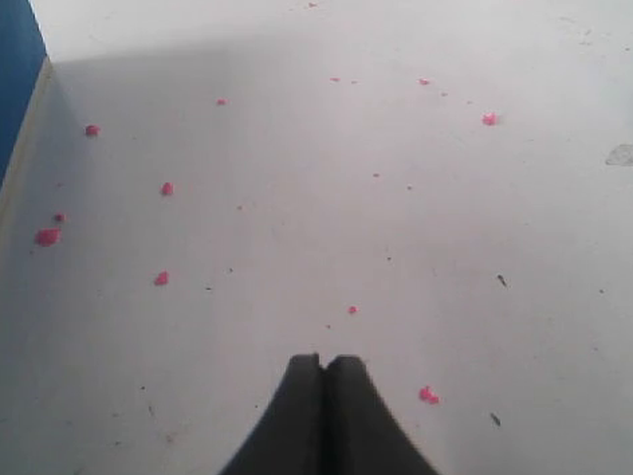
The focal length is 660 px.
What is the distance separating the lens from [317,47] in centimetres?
49.8

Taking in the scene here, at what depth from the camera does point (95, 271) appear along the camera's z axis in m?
0.333

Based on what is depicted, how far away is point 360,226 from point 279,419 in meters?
0.255

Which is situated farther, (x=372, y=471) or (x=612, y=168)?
(x=612, y=168)

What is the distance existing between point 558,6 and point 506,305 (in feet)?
1.056

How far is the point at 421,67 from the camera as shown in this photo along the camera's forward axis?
464 millimetres

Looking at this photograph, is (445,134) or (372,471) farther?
(445,134)

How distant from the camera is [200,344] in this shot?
0.968 ft

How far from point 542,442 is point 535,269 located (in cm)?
9.1

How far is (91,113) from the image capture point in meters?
0.450

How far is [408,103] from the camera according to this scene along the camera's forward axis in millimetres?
429

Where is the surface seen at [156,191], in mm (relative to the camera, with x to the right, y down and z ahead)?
(-92, -27, 379)

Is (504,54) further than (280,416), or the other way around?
(504,54)

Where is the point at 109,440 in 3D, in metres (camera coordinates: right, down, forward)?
(-0.082, 0.080, 0.264)

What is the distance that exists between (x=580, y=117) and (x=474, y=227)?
4.90 inches

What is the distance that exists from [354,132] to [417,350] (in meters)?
0.171

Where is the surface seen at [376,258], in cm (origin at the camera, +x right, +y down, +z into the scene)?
(3.0, 1.0, 32.6)

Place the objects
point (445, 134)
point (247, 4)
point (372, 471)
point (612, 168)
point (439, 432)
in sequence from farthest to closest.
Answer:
point (247, 4), point (445, 134), point (612, 168), point (439, 432), point (372, 471)

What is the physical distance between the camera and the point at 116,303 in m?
0.316

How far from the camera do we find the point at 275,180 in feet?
1.240

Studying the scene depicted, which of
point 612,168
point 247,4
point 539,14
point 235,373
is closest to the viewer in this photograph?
point 235,373

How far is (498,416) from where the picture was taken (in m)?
0.260

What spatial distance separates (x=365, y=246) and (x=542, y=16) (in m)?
0.289
